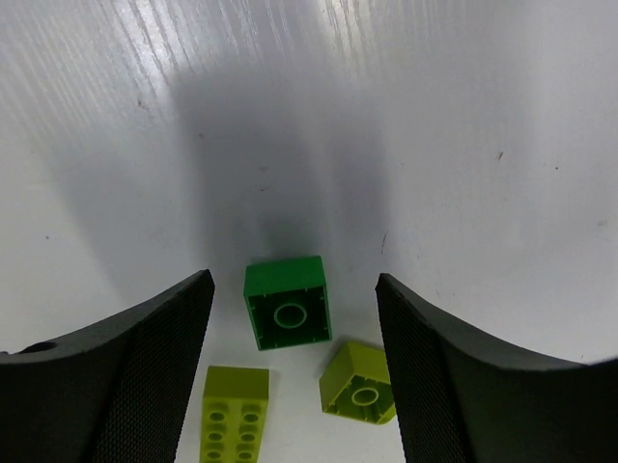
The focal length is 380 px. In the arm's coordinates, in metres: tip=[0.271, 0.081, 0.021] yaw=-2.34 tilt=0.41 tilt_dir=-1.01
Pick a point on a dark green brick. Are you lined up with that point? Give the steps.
Dark green brick: at (287, 313)
Spot straight below the gripper: (292, 278)
Gap right in the image ~ -0.003 m
Gap up in the image ~ -0.014 m
Image right, in the arm's axes = (cos(yaw), sin(yaw)) = (cos(-2.34), sin(-2.34)) = (-0.696, -0.718)
Image up, in the arm's axes = (-sin(yaw), cos(yaw)) = (0.718, -0.696)
Move = gap right * image right + gap up * image up = -0.003 * (-0.696, -0.718) + (-0.014) * (0.718, -0.696) = (-0.008, 0.012) m
Target = tip + move = (0.271, 0.081) + (-0.008, 0.012) = (0.263, 0.093) m
Length of the move = sqrt((-0.008)**2 + 0.012**2) = 0.014 m
Lined up (within 0.02 m)? 0.014 < 0.02, so yes
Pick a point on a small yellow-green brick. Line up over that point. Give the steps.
Small yellow-green brick: at (359, 391)
Spot straight below the gripper: (292, 278)
Gap right in the image ~ 0.032 m
Gap up in the image ~ -0.069 m
Image right, in the arm's axes = (cos(yaw), sin(yaw)) = (cos(-2.34), sin(-2.34)) = (-0.696, -0.718)
Image up, in the arm's axes = (-sin(yaw), cos(yaw)) = (0.718, -0.696)
Move = gap right * image right + gap up * image up = 0.032 * (-0.696, -0.718) + (-0.069) * (0.718, -0.696) = (-0.072, 0.025) m
Target = tip + move = (0.271, 0.081) + (-0.072, 0.025) = (0.199, 0.106) m
Length of the move = sqrt((-0.072)**2 + 0.025**2) = 0.076 m
Lined up to begin with (within 0.02 m)? 0.076 >= 0.02, so no
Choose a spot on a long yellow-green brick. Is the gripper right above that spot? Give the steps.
Long yellow-green brick: at (234, 416)
Spot straight below the gripper: (292, 278)
Gap right in the image ~ -0.030 m
Gap up in the image ~ -0.079 m
Image right, in the arm's axes = (cos(yaw), sin(yaw)) = (cos(-2.34), sin(-2.34)) = (-0.696, -0.718)
Image up, in the arm's axes = (-sin(yaw), cos(yaw)) = (0.718, -0.696)
Move = gap right * image right + gap up * image up = -0.030 * (-0.696, -0.718) + (-0.079) * (0.718, -0.696) = (-0.036, 0.077) m
Target = tip + move = (0.271, 0.081) + (-0.036, 0.077) = (0.235, 0.158) m
Length of the move = sqrt((-0.036)**2 + 0.077**2) = 0.085 m
Lined up (within 0.02 m)? 0.085 >= 0.02, so no
